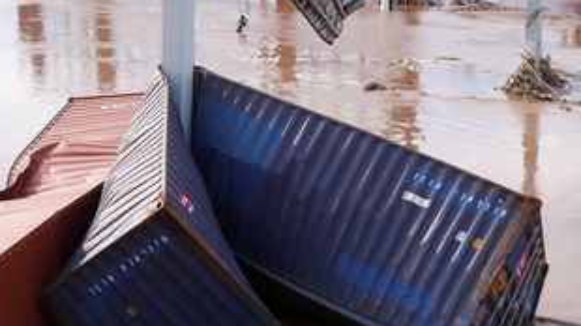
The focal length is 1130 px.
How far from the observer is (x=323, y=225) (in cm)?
1507

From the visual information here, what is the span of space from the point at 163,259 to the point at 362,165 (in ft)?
10.6

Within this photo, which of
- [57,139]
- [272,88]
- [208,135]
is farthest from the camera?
[272,88]

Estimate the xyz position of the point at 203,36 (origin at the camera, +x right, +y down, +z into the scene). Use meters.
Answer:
(-3.38, -4.90, 43.66)

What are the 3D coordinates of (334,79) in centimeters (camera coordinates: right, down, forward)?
(131, -250, 3391)

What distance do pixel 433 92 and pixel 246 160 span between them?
16695 mm

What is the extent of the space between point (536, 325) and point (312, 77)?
1901 centimetres

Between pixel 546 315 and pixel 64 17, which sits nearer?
pixel 546 315

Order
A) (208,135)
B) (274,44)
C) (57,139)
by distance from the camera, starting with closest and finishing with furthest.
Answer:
1. (208,135)
2. (57,139)
3. (274,44)

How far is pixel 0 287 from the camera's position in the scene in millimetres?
12741

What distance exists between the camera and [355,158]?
1509 centimetres

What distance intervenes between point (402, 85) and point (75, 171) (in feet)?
55.2

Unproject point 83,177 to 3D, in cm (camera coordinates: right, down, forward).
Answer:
(-313, 21, 1703)

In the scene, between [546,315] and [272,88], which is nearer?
[546,315]

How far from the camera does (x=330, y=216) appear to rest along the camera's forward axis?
49.3 feet

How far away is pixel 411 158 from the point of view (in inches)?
589

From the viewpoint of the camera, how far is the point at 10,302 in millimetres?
13058

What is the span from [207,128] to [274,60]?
21.3m

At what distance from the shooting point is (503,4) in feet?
173

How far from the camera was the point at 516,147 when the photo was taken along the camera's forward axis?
84.1ft

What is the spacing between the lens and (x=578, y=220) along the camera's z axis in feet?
67.0

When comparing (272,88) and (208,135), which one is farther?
(272,88)

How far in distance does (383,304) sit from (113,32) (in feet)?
107
